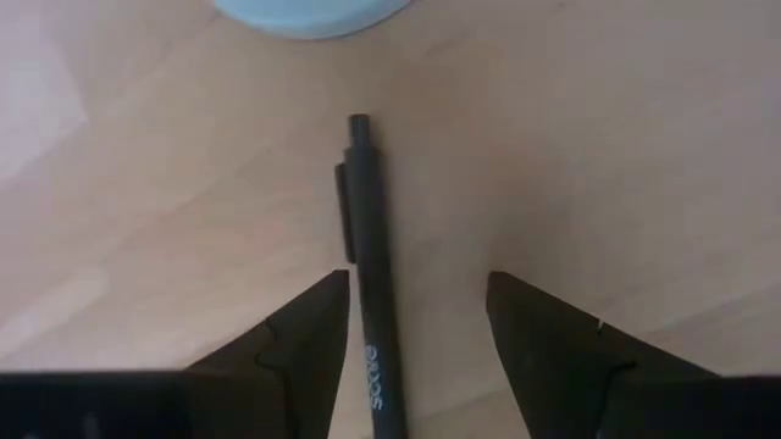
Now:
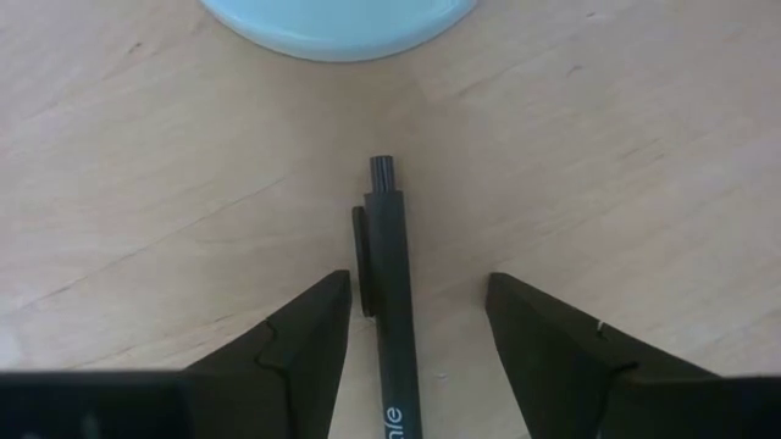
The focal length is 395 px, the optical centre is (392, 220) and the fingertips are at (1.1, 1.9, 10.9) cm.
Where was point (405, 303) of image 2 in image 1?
[384, 251]
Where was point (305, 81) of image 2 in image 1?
[300, 57]
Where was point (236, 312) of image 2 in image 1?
[256, 267]
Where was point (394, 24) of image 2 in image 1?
out of view
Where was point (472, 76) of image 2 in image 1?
[451, 30]
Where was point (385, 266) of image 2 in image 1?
[363, 218]
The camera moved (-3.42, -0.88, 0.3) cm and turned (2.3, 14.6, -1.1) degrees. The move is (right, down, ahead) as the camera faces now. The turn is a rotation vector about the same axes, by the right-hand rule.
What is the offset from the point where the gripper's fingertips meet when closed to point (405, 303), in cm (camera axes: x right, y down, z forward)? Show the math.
Match in image 1: (384, 251)
Lens distortion: small
With the camera's turn undone = (384, 251) rotated by (-2.3, -14.6, 1.1) degrees = (279, 267)
Disparity in x = 279 - 405 = -126 px
Pixels from centre = 279 - 392 = -113 px
Depth = (focal length · move right - pixels from centre · move ahead) / disparity = (395 · (-3.42) - (-113) · 0.3) / (-126) = (-1350.9 - (-33.9)) / (-126) = -1317 / (-126) = 10.5 cm
Right of the camera = (x - centre x) · depth / focal length = (405 - 392) · 10.5 / 395 = 0.3 cm
Down from the camera = (y - centre y) · depth / focal length = (303 - 220) · 10.5 / 395 = 2.2 cm
Offset = (right, down, depth) - fingertips = (0.3, 2.2, 10.5) - (1.1, 1.9, 10.9) = (-0.8, 0.3, -0.4) cm
Between the fingers? yes
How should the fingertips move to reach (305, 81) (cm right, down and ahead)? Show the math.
Match in image 1: (300, 57)
Lens distortion: small
With the camera's turn undone = (300, 57) rotated by (-2.3, -14.6, 1.1) degrees = (191, 58)
Disparity in x = 191 - 305 = -114 px
Pixels from centre = 191 - 392 = -201 px
Depth = (focal length · move right - pixels from centre · move ahead) / disparity = (395 · (-3.42) - (-201) · 0.3) / (-114) = (-1350.9 - (-60.3)) / (-114) = -1290.6 / (-114) = 11.3 cm
Right of the camera = (x - centre x) · depth / focal length = (305 - 392) · 11.3 / 395 = -2.5 cm
Down from the camera = (y - centre y) · depth / focal length = (81 - 220) · 11.3 / 395 = -4.0 cm
Offset = (right, down, depth) - fingertips = (-2.5, -4.0, 11.3) - (1.1, 1.9, 10.9) = (-3.6, -5.9, 0.4) cm
Between the fingers? no
